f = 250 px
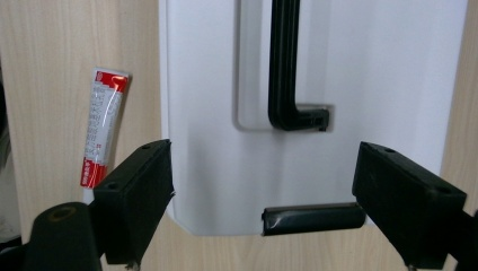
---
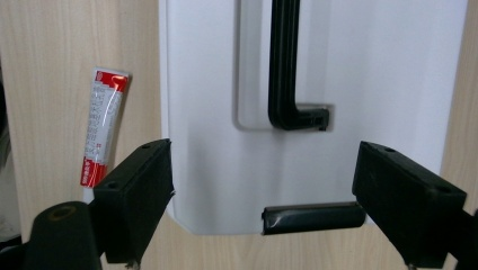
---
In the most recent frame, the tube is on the left.
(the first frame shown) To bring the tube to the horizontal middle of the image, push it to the right.
